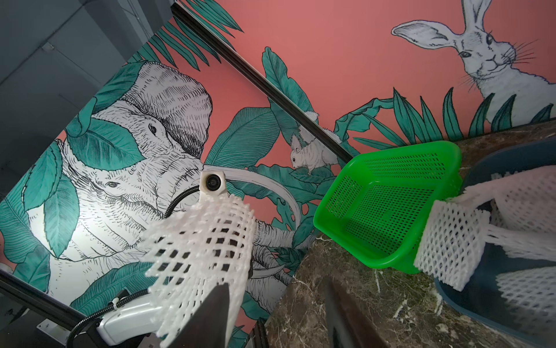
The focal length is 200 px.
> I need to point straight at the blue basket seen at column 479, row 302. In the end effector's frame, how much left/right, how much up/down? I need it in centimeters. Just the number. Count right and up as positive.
[27.5, -16.8]
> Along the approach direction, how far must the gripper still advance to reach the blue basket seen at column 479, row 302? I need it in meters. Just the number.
0.105
